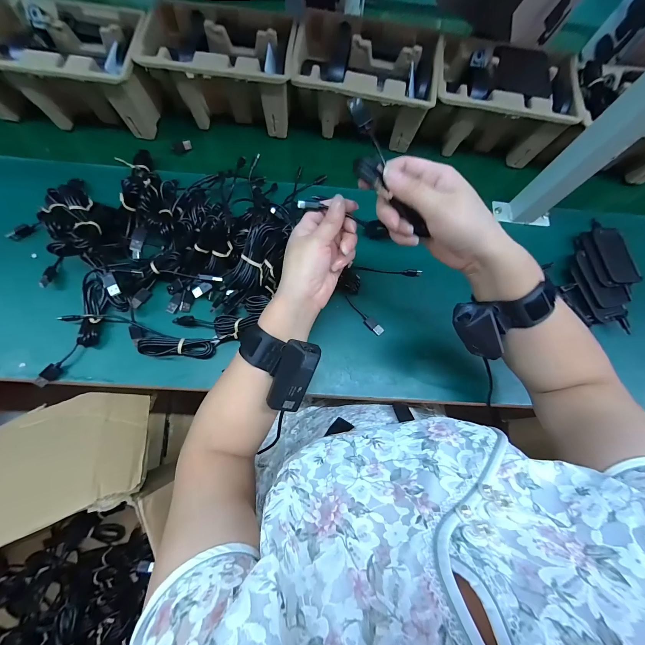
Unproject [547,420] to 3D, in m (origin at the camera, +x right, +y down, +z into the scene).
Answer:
(0.236, 0.103, 0.299)

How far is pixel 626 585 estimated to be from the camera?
0.482ft

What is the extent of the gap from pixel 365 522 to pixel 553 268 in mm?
486

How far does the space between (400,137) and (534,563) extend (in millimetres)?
566

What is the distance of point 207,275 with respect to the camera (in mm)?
388

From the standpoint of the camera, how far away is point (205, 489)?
0.824 ft

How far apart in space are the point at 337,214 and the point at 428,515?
263 millimetres

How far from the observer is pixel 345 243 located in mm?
284

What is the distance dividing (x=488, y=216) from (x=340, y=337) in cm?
23.5

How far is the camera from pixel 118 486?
33.3 centimetres

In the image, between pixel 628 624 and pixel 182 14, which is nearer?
pixel 628 624

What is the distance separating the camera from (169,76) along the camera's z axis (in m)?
0.430

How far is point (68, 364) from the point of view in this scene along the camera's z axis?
378mm

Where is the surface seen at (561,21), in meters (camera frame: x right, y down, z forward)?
(0.446, -0.561, 0.529)

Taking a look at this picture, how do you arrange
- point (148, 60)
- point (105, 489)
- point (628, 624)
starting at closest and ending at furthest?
point (628, 624) < point (105, 489) < point (148, 60)

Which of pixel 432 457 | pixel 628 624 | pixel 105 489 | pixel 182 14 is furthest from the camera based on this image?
pixel 182 14

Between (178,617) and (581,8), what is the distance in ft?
4.868

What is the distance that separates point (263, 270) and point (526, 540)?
13.49 inches

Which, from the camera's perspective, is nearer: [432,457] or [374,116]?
[432,457]

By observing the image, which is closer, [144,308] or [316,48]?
[144,308]

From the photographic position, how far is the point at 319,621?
0.479 ft

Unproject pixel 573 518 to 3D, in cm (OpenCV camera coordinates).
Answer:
(16.1, 12.5, 18.2)

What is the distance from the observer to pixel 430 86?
42.9 centimetres
